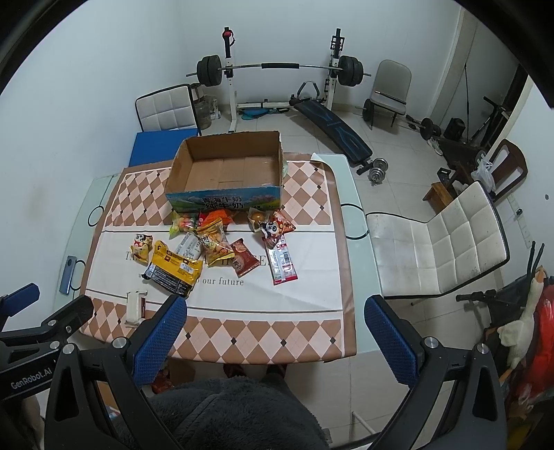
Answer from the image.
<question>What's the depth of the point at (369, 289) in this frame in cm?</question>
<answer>49.5</answer>
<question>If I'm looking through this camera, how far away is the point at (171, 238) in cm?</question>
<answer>55.8</answer>
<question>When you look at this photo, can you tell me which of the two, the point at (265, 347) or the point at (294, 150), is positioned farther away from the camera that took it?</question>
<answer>point at (294, 150)</answer>
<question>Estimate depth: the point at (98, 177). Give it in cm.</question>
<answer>71.3</answer>
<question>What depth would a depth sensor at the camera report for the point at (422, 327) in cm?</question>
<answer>102.0</answer>
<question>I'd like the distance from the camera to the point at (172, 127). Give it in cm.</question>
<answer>114.2</answer>
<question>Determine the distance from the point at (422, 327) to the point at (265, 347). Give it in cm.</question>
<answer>116.0</answer>
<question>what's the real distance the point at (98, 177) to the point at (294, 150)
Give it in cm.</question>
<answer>153.5</answer>
